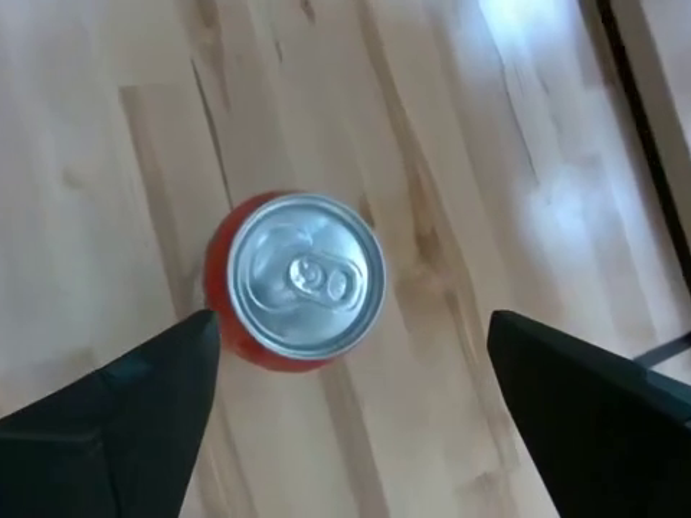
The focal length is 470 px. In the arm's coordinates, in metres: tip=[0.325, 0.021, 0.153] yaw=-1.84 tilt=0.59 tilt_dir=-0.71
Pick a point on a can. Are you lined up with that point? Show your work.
Can: pixel (294, 266)
Where the gripper would land: (320, 333)
Offset right in the image ~ -0.010 m
Offset up in the image ~ 0.020 m
Image right, in the arm's axes = (cos(yaw), sin(yaw)) = (cos(-1.84), sin(-1.84)) = (-0.266, -0.964)
Image up, in the arm's axes = (-sin(yaw), cos(yaw)) = (0.964, -0.266)
Move = offset right * image right + offset up * image up = -0.010 * (-0.266, -0.964) + 0.020 * (0.964, -0.266) = (0.022, 0.004) m
New position = tip + move = (0.325, 0.021) + (0.022, 0.004) = (0.347, 0.025) m
Length of the move = sqrt(0.022**2 + 0.004**2) = 0.022 m
Lined up (within 0.02 m)? 0.022 >= 0.02, so no
